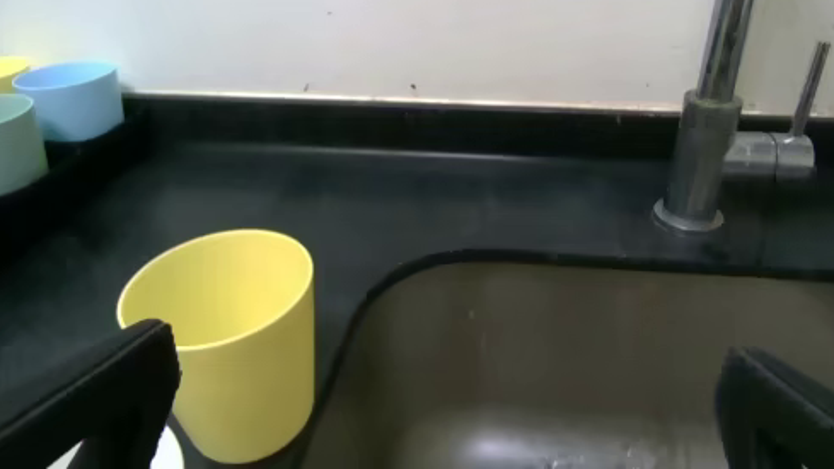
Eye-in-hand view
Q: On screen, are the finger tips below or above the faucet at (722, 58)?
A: Below
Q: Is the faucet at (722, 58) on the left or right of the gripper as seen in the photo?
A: Right
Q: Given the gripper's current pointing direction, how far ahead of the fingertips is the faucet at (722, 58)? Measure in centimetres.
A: 28.1 cm
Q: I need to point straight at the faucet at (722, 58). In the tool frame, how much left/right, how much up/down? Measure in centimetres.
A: Right by 17.2 cm, then down by 3.1 cm
